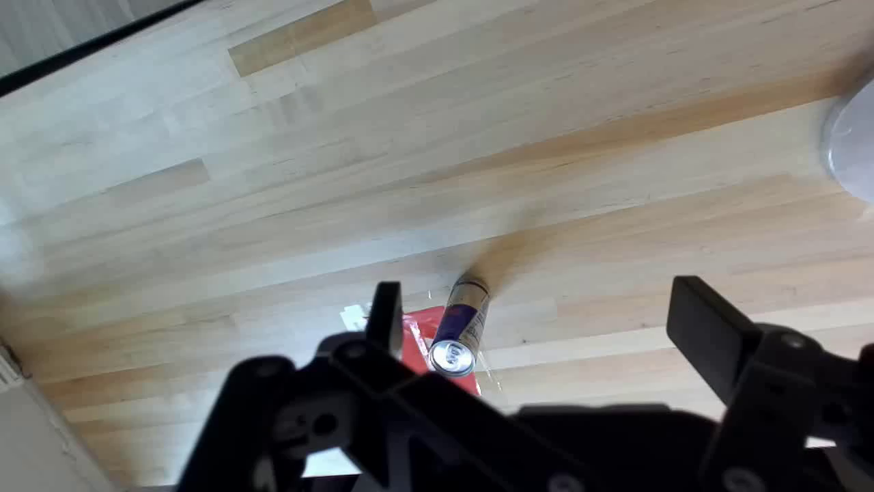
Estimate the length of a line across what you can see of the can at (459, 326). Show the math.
Actual size ≈ 4.9 cm
Endpoints: (440, 322), (482, 332)
Apparent size = √((482 - 440)² + (332 - 322)²) = 43 px
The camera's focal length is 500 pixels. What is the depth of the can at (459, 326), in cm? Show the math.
Depth = focal length × actual size / apparent size = 500 × 4.9 / 43 = 57.0 cm
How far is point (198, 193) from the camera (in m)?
0.684
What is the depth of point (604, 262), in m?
0.601
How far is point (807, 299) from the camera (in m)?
0.567
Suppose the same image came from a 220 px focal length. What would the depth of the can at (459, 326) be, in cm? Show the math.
Depth = focal length × actual size / apparent size = 220 × 4.9 / 43 = 25.1 cm
